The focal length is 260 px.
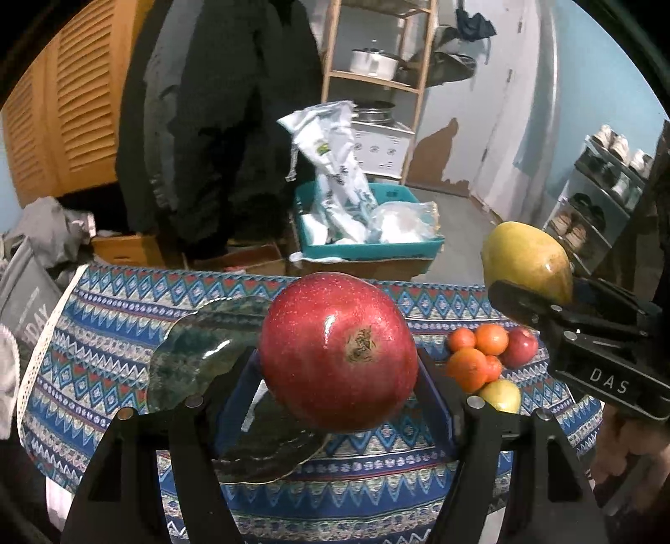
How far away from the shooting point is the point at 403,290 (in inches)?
16.76

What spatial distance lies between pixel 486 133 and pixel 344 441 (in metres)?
1.977

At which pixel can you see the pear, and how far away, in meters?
(526, 262), 0.120 meters

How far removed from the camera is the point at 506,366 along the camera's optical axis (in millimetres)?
367

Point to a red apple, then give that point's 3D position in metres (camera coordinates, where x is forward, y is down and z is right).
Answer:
(521, 347), at (0.337, 0.111, 0.318)

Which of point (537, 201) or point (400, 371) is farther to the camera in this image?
point (537, 201)

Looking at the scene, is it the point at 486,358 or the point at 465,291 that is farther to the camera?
the point at 465,291

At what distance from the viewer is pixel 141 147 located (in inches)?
15.63

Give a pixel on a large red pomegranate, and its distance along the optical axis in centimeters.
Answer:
(337,350), 8.1 centimeters

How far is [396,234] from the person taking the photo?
60.5cm

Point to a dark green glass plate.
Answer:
(197, 356)

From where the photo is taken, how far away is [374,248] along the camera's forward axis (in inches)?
21.88

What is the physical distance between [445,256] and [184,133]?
115.9 cm

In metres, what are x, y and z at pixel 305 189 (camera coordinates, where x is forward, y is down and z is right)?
(0.650, -0.246, -0.073)

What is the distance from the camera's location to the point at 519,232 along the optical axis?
13.2 centimetres

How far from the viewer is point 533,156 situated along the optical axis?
1134 mm

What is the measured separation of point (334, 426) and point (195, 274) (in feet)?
1.296

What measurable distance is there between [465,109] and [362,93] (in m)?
0.945

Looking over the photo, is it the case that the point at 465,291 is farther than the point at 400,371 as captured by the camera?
Yes

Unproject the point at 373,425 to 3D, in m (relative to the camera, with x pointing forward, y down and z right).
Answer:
(0.086, 0.054, 0.015)

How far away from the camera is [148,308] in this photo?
13.61 inches

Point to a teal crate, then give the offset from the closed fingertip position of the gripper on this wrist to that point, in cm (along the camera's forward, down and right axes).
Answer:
(373, 247), offset (42.2, -11.0, 8.8)

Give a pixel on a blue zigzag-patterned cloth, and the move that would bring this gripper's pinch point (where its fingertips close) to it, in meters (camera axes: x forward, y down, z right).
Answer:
[377, 494], offset (0.075, 0.196, 0.048)
